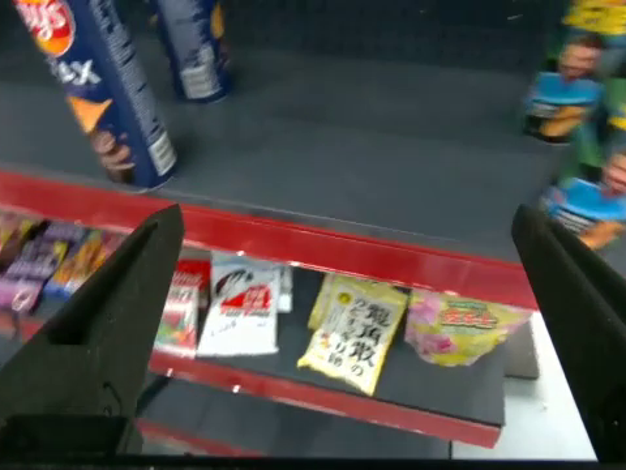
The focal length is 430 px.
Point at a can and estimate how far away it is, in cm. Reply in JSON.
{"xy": [77, 28], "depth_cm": 26.9}
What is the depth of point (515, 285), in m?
0.341
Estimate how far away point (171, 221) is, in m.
0.121
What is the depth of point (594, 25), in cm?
33.6
